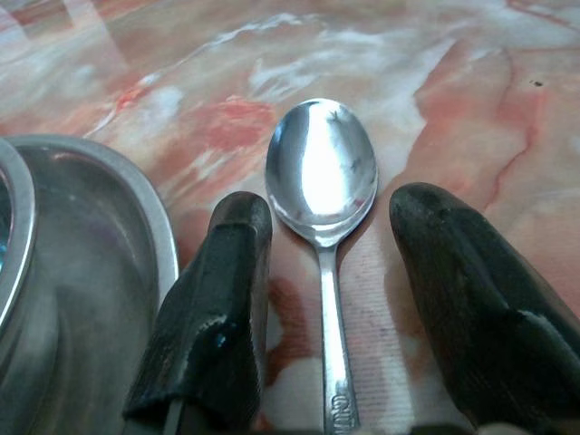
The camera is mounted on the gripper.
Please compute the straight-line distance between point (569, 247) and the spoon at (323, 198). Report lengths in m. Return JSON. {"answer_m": 0.075}
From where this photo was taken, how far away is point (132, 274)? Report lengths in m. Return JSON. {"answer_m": 0.126}
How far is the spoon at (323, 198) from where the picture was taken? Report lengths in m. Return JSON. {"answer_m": 0.119}
